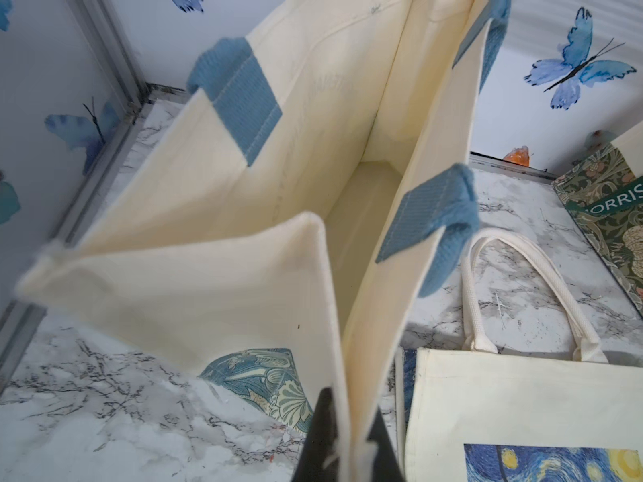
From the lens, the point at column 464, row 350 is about 31.6 cm away.
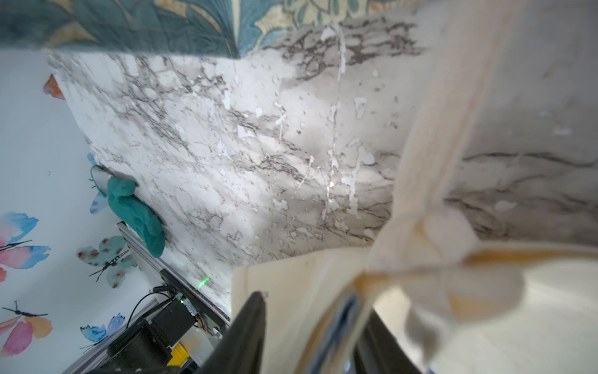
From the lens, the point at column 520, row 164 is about 8.1 cm away.
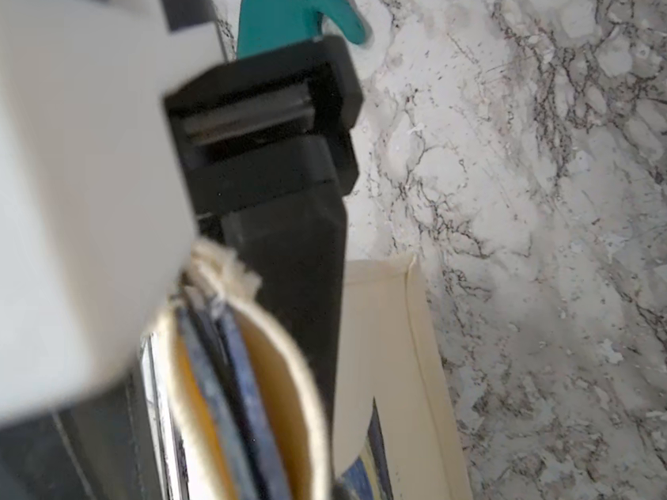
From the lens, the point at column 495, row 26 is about 45.3 cm away.
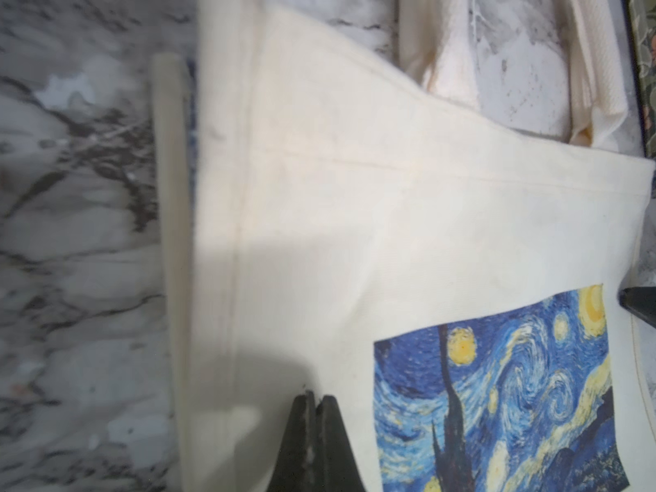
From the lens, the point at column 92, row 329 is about 6.9 cm away.
